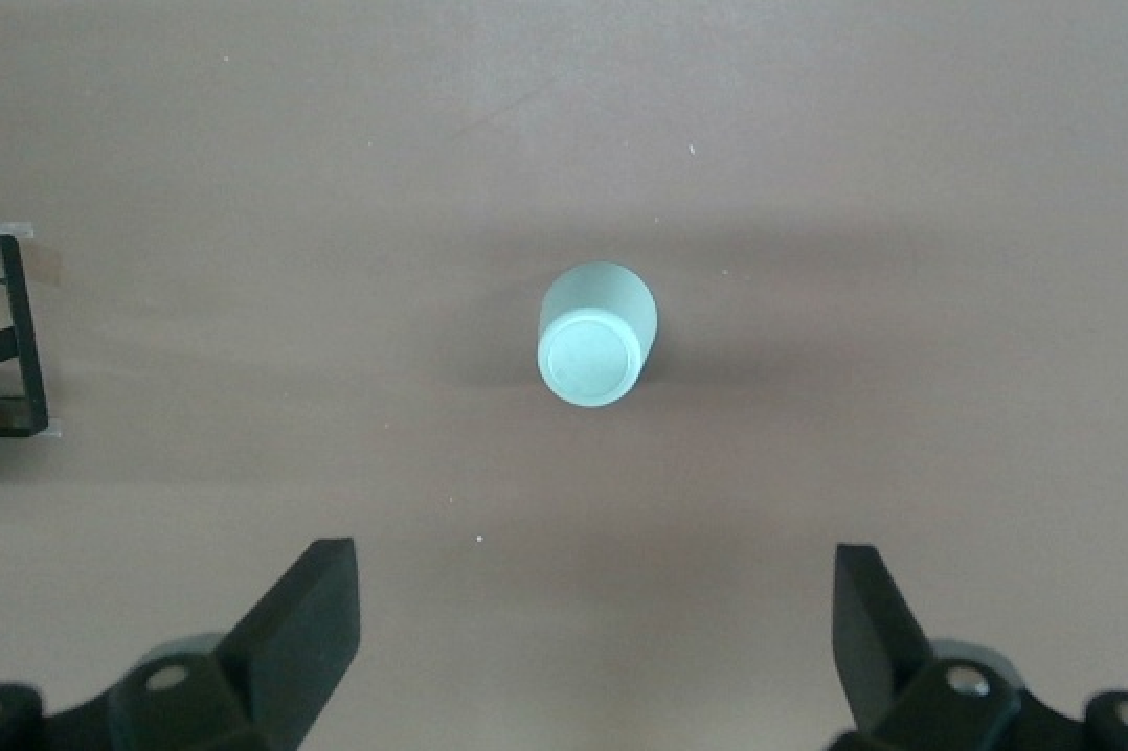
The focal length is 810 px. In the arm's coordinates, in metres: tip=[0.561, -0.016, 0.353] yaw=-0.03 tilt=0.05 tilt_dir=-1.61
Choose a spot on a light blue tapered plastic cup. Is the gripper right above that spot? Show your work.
Light blue tapered plastic cup: at (599, 312)
Where the gripper would land: (635, 269)
Offset right in the image ≈ -0.019 m
Offset up in the image ≈ -0.010 m
Image right, in the arm's axes = (cos(yaw), sin(yaw)) = (cos(-0.03), sin(-0.03)) = (1.000, -0.030)
Image up, in the arm's axes = (-sin(yaw), cos(yaw)) = (0.030, 1.000)
Move = offset right × image right + offset up × image up = -0.019 × (1.000, -0.030) + (-0.010) × (0.030, 1.000) = (-0.019, -0.009) m
Target = tip + move = (0.561, -0.016) + (-0.019, -0.009) = (0.542, -0.025) m
Distance to move = √((-0.019)² + (-0.009)²) = 0.021 m
Lined up (within 0.02 m)? 0.021 ≥ 0.02, so no
